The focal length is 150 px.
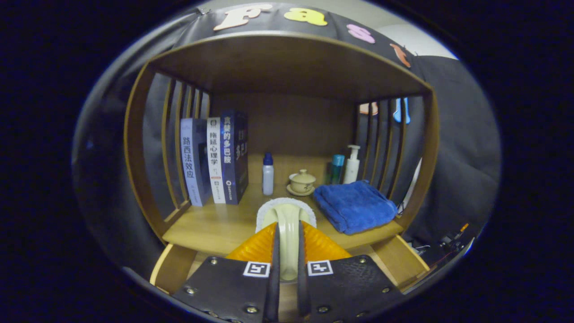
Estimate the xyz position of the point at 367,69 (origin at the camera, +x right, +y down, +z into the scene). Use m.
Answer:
(0.148, -0.214, 0.188)

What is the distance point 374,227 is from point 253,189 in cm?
37.5

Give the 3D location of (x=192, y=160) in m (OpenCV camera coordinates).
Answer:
(-0.224, -0.017, 0.284)

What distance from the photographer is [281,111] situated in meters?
0.466

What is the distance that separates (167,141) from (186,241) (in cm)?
22.7

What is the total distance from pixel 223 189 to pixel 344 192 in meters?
0.308

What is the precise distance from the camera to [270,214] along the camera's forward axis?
0.507 ft

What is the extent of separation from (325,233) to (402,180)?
764 mm

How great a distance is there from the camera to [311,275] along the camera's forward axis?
0.055m

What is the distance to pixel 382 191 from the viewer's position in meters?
0.363

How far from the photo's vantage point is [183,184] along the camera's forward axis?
0.287 m

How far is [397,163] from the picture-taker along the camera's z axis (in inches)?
12.12

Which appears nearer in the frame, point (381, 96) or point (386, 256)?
point (386, 256)

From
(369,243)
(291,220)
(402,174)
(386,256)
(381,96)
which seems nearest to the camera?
(291,220)

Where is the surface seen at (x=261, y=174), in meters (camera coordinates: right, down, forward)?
(-0.103, 0.030, 0.514)

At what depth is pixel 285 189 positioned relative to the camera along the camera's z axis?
0.479 metres

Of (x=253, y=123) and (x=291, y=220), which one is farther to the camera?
(x=253, y=123)

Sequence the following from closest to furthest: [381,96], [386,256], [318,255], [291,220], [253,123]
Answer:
[318,255]
[291,220]
[386,256]
[381,96]
[253,123]

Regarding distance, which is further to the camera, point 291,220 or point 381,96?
point 381,96

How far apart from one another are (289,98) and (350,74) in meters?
0.266

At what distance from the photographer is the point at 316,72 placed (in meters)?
0.248

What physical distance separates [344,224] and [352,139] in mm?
394

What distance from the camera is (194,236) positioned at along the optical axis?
210mm
